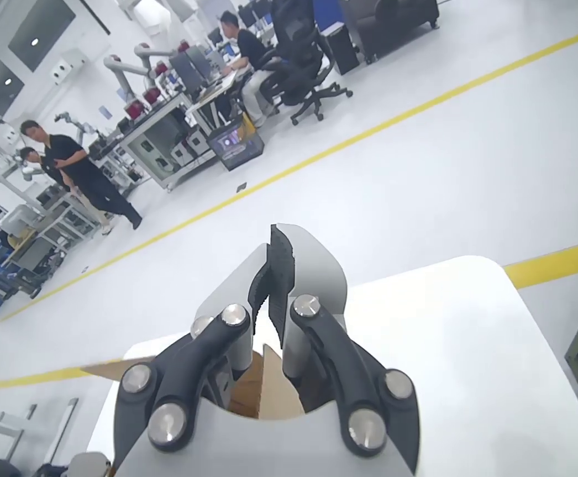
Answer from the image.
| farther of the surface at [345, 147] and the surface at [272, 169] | The surface at [272, 169]. |
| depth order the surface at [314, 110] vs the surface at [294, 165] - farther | The surface at [314, 110]. |
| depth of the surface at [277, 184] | 231 centimetres. |
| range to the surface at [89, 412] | 161 centimetres. |
